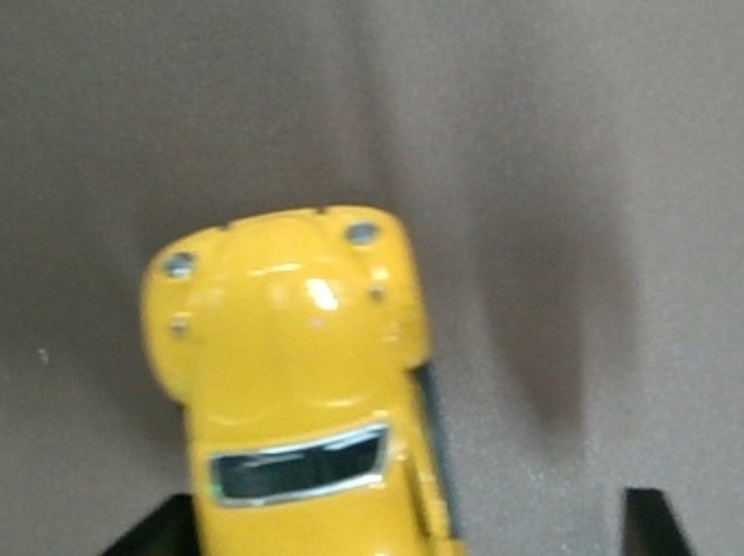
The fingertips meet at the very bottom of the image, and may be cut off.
> wrist view, fingers at the car at (286,332), up or down?
up
> left or right of the jaws: the car at (286,332)
left
> What's the z-distance of the car at (286,332) from the camera?
13 centimeters
